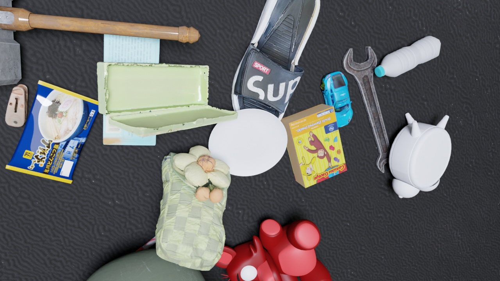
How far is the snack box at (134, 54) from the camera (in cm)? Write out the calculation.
Endpoints: (131, 36), (130, 145)
Physical size ≈ 16.1 cm
Size in pixels = √((131 - 130)² + (145 - 36)²) = 109 px
Focal length ≈ 360 px
Depth = focal length · physical size / size in pixels = 360 · 16.1 / 109 = 53.2 cm
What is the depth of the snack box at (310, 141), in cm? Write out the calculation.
Endpoints: (306, 109), (321, 181)
Physical size ≈ 13.4 cm
Size in pixels = √((321 - 306)² + (181 - 109)²) = 74 px
Depth = focal length · physical size / size in pixels = 360 · 13.4 / 74 = 65.2 cm
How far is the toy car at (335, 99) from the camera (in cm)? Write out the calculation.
Endpoints: (330, 73), (346, 125)
Physical size ≈ 10.0 cm
Size in pixels = √((346 - 330)² + (125 - 73)²) = 54 px
Depth = focal length · physical size / size in pixels = 360 · 10.0 / 54 = 66.7 cm
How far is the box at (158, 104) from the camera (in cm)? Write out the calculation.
Endpoints: (98, 110), (237, 113)
Physical size ≈ 19.0 cm
Size in pixels = √((237 - 98)² + (113 - 110)²) = 139 px
Depth = focal length · physical size / size in pixels = 360 · 19.0 / 139 = 49.2 cm
